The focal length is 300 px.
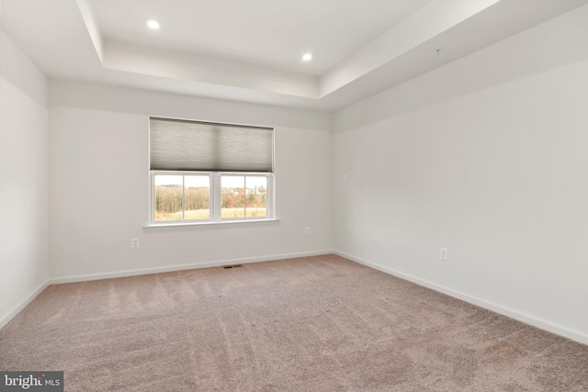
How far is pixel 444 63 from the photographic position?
312 centimetres

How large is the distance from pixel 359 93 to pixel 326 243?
2505 millimetres

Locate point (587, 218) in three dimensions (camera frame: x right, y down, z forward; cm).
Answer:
(214, 17, 215)

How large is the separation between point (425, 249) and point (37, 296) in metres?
4.26

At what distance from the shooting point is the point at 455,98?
306cm

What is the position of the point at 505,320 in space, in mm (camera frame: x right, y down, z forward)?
(1806, 1065, 2516)

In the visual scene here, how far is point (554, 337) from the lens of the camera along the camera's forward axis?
7.31ft

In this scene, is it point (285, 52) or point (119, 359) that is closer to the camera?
point (119, 359)

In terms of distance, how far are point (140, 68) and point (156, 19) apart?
2.30 feet

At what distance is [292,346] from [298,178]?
307 cm

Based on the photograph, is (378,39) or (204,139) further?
(204,139)

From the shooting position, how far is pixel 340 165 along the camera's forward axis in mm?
4918

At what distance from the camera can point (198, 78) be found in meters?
3.59

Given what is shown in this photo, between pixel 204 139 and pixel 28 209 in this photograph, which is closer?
pixel 28 209

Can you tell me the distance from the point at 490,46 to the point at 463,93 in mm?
439

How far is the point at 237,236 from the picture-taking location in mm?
4465

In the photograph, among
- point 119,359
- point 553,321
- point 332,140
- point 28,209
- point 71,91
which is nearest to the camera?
point 119,359

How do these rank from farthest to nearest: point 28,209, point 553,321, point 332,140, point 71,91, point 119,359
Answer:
point 332,140 > point 71,91 > point 28,209 > point 553,321 > point 119,359

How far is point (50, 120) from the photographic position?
3.48 m

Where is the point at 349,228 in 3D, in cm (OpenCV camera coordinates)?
(89, 52, 474)

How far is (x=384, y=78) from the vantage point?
3.53 metres

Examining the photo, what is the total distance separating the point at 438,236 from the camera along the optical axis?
3.26 meters

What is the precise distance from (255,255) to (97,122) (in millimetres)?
2767
